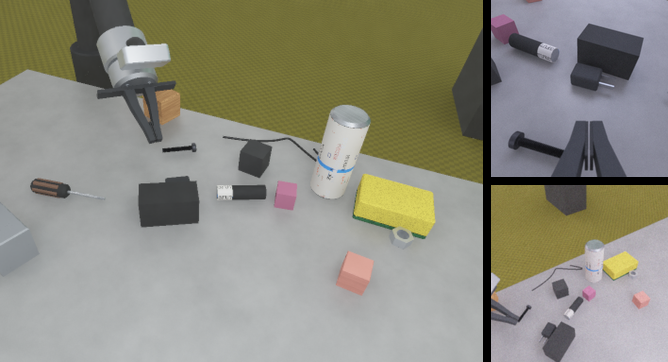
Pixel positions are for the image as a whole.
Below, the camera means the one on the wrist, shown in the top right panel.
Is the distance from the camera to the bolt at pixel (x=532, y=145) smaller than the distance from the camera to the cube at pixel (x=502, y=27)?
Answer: yes
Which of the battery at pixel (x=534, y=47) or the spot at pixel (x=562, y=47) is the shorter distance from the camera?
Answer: the battery at pixel (x=534, y=47)
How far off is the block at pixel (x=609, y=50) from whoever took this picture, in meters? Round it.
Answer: roughly 0.16 m
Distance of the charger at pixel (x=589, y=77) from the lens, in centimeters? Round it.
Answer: roughly 16 cm
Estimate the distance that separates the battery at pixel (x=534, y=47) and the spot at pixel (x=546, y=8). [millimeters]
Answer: roughly 155 mm
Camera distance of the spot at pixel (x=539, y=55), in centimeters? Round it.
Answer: roughly 19 cm
